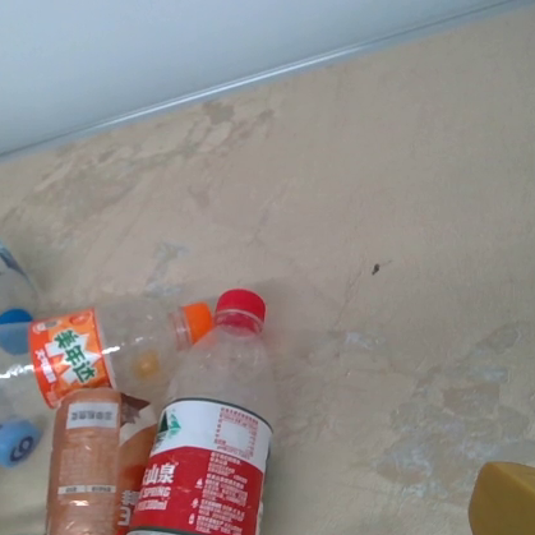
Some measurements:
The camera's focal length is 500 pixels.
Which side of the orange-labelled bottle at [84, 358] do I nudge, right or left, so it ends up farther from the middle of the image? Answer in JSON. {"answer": "right"}
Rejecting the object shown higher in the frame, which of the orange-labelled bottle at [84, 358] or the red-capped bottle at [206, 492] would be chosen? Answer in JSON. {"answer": "the red-capped bottle"}
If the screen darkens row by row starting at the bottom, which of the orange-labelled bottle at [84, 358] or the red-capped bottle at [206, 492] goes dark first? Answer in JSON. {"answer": "the red-capped bottle"}
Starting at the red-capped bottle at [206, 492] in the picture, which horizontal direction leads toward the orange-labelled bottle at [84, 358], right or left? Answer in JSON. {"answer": "left"}
